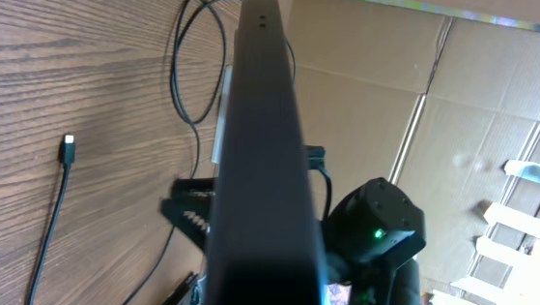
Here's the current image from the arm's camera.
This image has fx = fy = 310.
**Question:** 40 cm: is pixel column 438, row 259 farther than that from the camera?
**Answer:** Yes

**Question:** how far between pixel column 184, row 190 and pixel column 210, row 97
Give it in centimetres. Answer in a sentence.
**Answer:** That's roughly 30.6 cm.

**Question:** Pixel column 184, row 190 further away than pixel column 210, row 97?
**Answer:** No

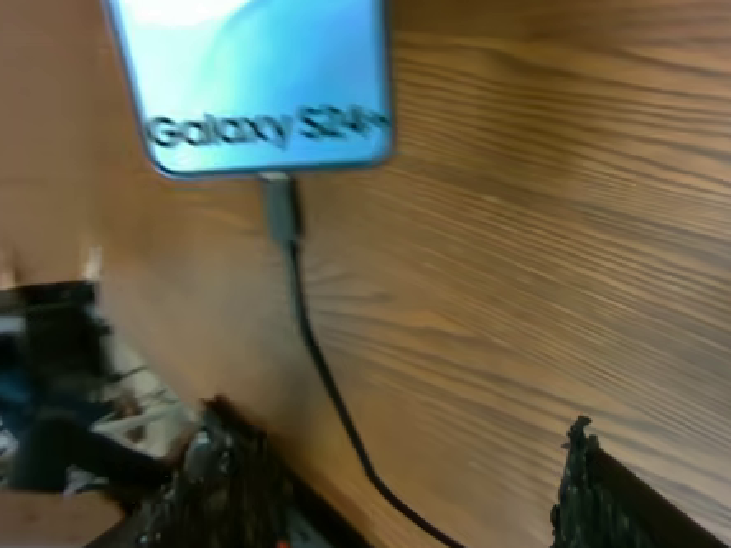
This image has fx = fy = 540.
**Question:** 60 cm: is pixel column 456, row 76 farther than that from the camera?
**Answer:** No

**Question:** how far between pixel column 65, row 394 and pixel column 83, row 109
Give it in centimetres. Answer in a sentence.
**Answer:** That's roughly 266.7 cm.

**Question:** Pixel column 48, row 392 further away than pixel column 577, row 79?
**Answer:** Yes

